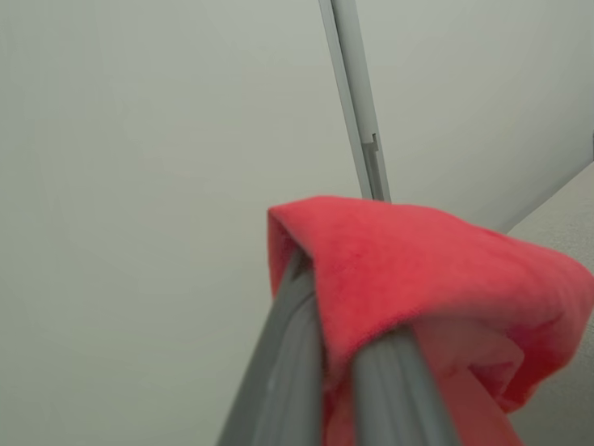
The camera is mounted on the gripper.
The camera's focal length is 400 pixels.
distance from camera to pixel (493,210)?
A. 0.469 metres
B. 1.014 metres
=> B. 1.014 metres
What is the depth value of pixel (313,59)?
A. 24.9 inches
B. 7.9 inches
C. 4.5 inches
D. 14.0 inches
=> A. 24.9 inches
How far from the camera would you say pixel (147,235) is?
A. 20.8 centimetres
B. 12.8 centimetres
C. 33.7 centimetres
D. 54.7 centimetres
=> D. 54.7 centimetres
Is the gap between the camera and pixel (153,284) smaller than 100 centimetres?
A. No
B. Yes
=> B. Yes
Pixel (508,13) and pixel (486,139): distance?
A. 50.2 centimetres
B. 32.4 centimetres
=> B. 32.4 centimetres
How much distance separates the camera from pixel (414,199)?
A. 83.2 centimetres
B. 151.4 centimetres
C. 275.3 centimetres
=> A. 83.2 centimetres
